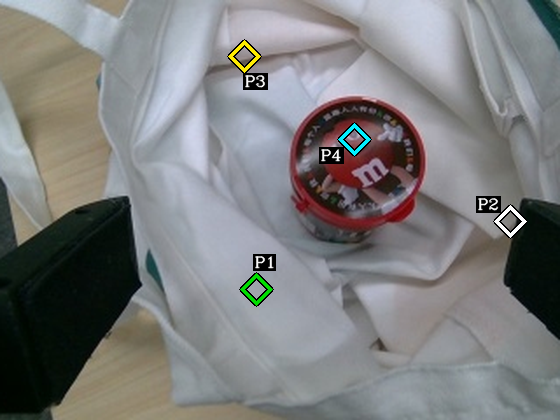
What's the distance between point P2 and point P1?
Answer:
about 146 mm
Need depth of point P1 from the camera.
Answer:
about 181 mm
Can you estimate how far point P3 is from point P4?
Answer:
about 128 mm
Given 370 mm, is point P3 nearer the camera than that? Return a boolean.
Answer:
true
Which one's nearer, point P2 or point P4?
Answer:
point P4
